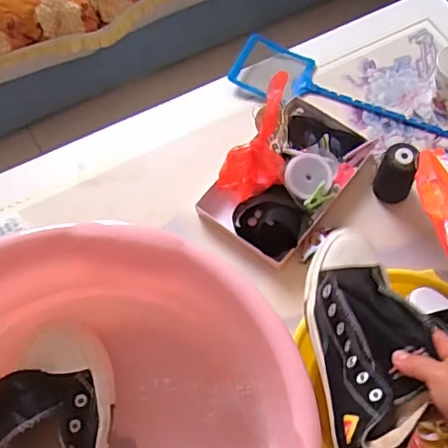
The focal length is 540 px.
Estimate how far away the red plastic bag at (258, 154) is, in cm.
90.5
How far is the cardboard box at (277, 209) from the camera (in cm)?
93.8
